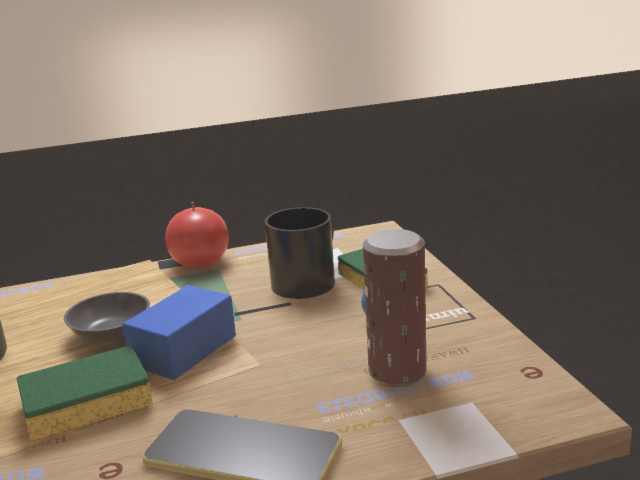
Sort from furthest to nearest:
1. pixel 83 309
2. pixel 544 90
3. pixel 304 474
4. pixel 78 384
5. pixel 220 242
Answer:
pixel 544 90 > pixel 220 242 > pixel 83 309 > pixel 78 384 > pixel 304 474

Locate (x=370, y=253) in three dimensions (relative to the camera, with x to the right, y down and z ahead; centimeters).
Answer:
(4.2, 1.1, 65.0)

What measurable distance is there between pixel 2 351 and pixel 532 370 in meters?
0.518

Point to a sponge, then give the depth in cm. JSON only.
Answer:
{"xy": [83, 392], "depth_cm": 66.3}

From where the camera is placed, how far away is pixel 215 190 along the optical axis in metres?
3.963

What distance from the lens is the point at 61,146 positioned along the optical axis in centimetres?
501.9

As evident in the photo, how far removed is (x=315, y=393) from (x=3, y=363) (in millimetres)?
324

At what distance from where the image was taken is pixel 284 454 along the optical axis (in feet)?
1.973

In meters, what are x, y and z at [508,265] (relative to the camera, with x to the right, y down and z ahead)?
(0.705, 0.095, 2.900)

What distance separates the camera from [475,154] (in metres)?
4.260

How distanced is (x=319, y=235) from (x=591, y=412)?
0.340 m

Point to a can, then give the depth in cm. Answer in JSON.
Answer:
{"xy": [395, 306], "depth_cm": 65.8}

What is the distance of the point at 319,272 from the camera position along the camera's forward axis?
86.4 cm

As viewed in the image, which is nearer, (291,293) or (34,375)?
(34,375)

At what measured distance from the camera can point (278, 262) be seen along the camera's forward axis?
86.1 cm

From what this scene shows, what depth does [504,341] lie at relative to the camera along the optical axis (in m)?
0.754

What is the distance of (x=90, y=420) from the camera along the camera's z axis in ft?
2.185

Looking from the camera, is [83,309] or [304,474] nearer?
[304,474]

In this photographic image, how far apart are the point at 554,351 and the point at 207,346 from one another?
69.75 inches
